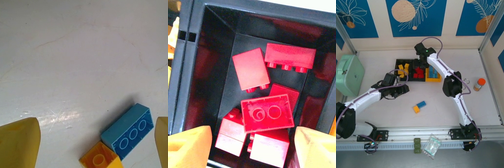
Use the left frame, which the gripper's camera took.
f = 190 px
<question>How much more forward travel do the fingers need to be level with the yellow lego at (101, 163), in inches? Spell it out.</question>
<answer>Two inches</answer>
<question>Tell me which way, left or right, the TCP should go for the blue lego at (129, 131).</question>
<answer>Right</answer>
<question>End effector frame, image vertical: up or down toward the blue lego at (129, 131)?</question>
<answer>Down</answer>
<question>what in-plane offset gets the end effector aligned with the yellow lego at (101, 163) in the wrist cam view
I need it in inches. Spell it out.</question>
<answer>Right zero inches, down four inches</answer>
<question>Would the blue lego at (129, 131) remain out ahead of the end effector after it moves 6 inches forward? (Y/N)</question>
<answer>N</answer>
